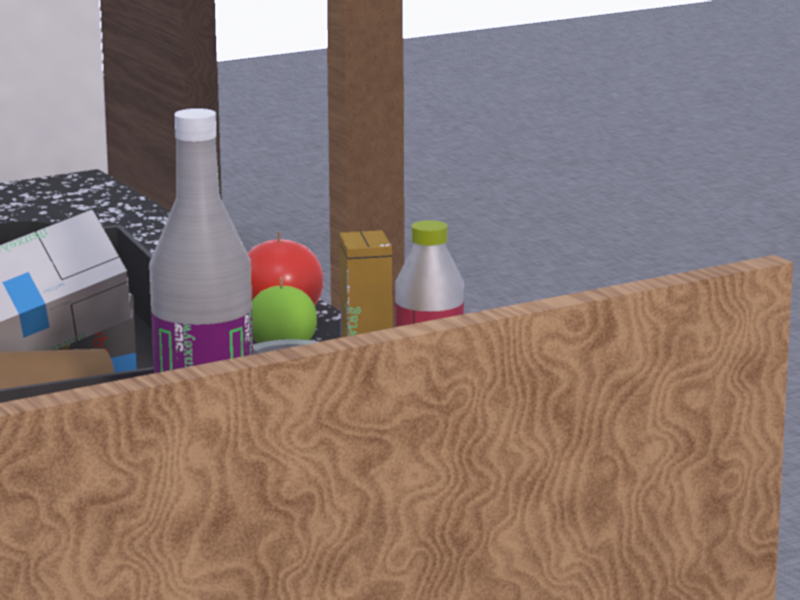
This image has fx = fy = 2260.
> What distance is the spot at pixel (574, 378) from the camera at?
4.9 feet
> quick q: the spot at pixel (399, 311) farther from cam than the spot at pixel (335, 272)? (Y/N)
N
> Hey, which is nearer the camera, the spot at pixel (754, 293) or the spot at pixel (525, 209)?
the spot at pixel (754, 293)
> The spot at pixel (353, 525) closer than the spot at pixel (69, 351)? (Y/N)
Y
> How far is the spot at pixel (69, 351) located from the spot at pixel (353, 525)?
1.6 feet
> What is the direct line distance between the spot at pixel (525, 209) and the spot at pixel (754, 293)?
12.5 feet
